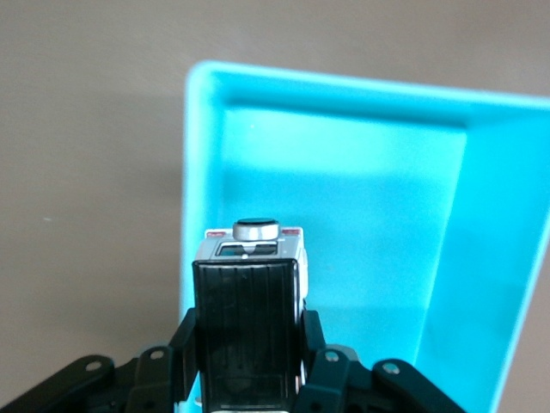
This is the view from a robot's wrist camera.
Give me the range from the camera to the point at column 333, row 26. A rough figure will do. 11in
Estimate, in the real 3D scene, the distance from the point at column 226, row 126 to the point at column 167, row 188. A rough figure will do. 3in
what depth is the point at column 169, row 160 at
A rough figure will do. 12in
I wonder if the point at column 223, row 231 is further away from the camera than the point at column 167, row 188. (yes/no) No
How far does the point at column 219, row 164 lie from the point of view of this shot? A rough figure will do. 12in
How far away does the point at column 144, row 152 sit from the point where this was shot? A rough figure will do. 12in
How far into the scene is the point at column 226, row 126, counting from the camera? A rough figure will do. 12in
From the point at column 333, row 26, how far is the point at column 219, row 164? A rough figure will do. 6in
